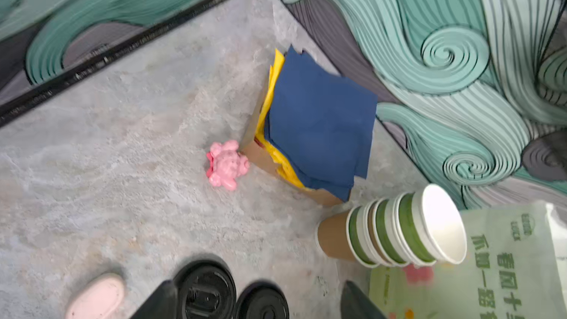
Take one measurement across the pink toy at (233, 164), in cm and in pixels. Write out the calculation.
True size ≈ 6.2 cm
Opposite edges: (210, 164), (249, 165)
Apparent size = √((249 - 210)² + (165 - 164)²) = 39 px
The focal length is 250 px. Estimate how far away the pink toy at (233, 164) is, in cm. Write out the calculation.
Depth = focal length · true size / apparent size = 250 · 6.2 / 39 = 39.7 cm
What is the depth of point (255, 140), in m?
0.39
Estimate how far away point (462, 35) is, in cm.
51.4
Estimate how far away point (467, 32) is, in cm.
50.7
